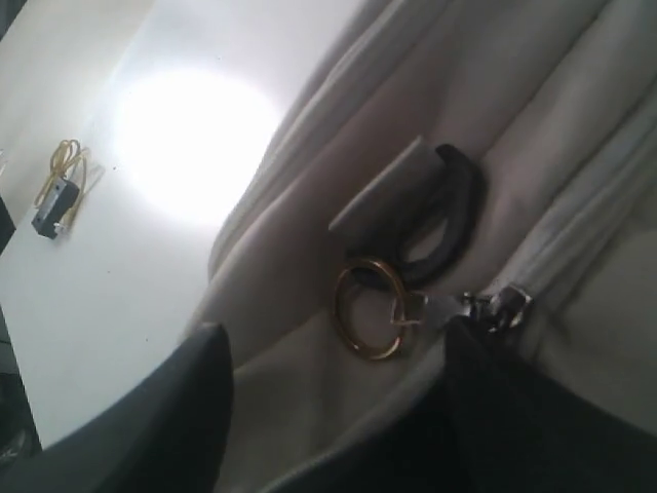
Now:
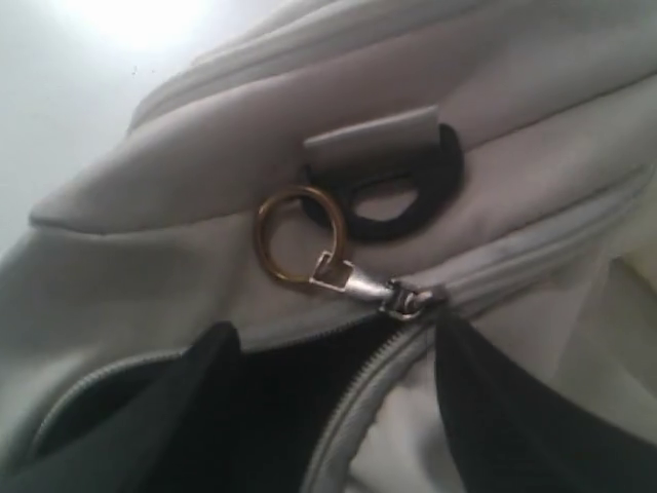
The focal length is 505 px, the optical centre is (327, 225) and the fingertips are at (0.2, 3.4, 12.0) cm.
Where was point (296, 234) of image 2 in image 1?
[368, 310]
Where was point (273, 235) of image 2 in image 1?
[352, 321]
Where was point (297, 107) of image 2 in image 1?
[313, 203]
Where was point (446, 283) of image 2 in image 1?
[516, 280]
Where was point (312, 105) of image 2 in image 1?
[324, 194]
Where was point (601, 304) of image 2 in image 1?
out of view
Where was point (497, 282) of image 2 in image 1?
[568, 252]
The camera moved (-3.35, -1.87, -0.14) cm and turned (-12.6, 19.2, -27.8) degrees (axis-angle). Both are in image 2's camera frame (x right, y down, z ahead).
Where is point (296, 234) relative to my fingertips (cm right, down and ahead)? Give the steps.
Same point in image 1: (368, 310)
Lens distortion: small
Corrected for the turn = (368, 310) rotated by (12.6, -19.2, 27.8) degrees = (183, 170)
Parallax in x = 183 - 296 = -113 px
Pixels from centre = 183 - 327 = -144 px
Depth = (focal length · move right - pixels from centre · move ahead) / parallax = (505 · (-3.35) - (-144) · (-0.14)) / (-113) = (-1691.75 - 20.16) / (-113) = -1711.91 / (-113) = 15.1 cm
Right of the camera = (x - centre x) · depth / focal length = (296 - 327) · 15.1 / 505 = -0.9 cm
Down from the camera = (y - centre y) · depth / focal length = (234 - 225) · 15.1 / 505 = 0.3 cm
Offset = (right, down, depth) - fingertips = (-0.9, 0.3, 15.1) - (0.2, 3.4, 12.0) = (-1.1, -3.1, 3.1) cm
Would closing now pinch that exact spot? no
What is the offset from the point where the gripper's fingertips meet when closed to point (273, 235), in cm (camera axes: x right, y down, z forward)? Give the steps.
Same point in image 1: (352, 321)
Lens distortion: small
Corrected for the turn = (352, 321) rotated by (12.6, -19.2, 27.8) degrees = (163, 173)
Parallax in x = 163 - 273 = -110 px
Pixels from centre = 163 - 327 = -164 px
Depth = (focal length · move right - pixels from centre · move ahead) / parallax = (505 · (-3.35) - (-164) · (-0.14)) / (-110) = (-1691.75 - 22.96) / (-110) = -1714.71 / (-110) = 15.6 cm
Right of the camera = (x - centre x) · depth / focal length = (273 - 327) · 15.6 / 505 = -1.7 cm
Down from the camera = (y - centre y) · depth / focal length = (235 - 225) · 15.6 / 505 = 0.3 cm
Offset = (right, down, depth) - fingertips = (-1.7, 0.3, 15.6) - (0.2, 3.4, 12.0) = (-1.9, -3.1, 3.6) cm
Would closing now pinch that exact spot? no
